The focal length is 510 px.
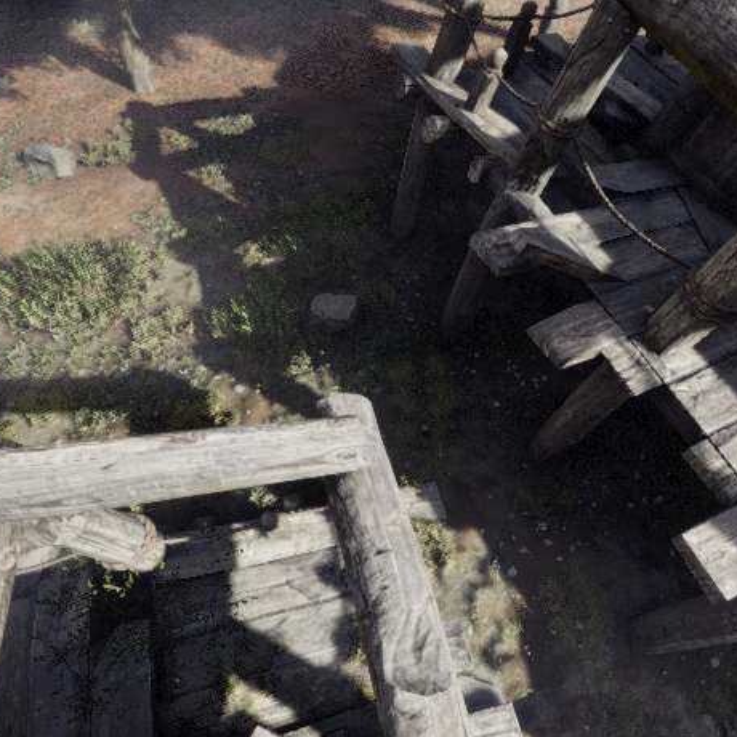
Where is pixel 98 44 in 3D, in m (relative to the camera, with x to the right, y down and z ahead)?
(-6.34, -7.69, 13.04)

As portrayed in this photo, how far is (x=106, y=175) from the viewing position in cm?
1005

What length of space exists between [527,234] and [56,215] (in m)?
8.43

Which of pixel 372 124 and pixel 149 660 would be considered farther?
pixel 372 124

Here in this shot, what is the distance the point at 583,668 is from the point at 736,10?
6027mm

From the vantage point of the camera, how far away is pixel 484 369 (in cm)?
741

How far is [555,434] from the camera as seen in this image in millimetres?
5865

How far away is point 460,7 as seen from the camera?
597 centimetres

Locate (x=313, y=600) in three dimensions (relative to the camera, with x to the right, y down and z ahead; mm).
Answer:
(-567, 2476, 5465)

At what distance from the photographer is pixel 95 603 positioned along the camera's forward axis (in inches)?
213

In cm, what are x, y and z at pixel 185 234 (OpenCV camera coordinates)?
(-303, -223, 898)

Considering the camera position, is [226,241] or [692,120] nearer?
[692,120]

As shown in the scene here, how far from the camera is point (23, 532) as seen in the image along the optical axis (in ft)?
10.8

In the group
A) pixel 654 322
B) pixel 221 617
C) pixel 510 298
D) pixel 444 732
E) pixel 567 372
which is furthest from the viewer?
pixel 510 298

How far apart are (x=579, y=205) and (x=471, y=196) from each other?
4449 mm

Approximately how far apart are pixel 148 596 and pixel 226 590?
2.67 feet

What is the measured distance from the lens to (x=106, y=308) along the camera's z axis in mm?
8173

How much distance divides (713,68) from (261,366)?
5784 mm

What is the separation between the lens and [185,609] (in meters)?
5.34

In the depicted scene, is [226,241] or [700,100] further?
[226,241]

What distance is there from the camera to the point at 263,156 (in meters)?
10.3

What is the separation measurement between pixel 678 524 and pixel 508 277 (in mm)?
4627

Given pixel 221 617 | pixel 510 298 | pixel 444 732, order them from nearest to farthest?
pixel 444 732, pixel 221 617, pixel 510 298
